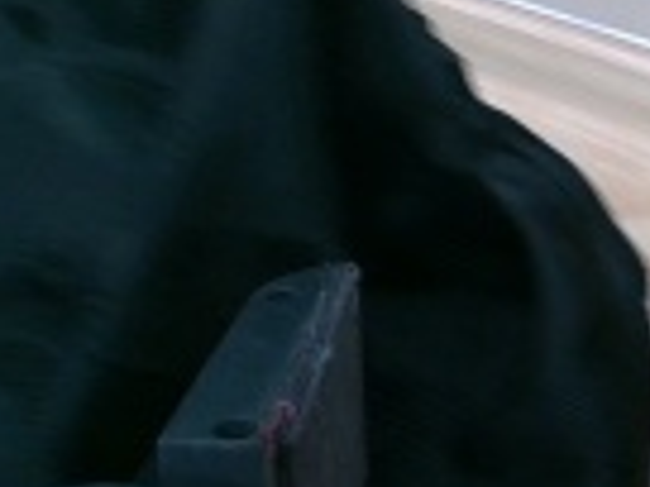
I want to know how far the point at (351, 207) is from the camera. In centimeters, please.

It's about 14.9 cm away.

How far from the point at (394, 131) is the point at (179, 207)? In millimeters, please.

About 34 mm apart.

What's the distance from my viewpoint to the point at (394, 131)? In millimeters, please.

Somewhere near 147 mm.

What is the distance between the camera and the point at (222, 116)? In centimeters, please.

Looks like 13.3 cm.

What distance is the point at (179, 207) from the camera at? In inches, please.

Approximately 5.2 in.

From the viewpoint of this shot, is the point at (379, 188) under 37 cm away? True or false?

true

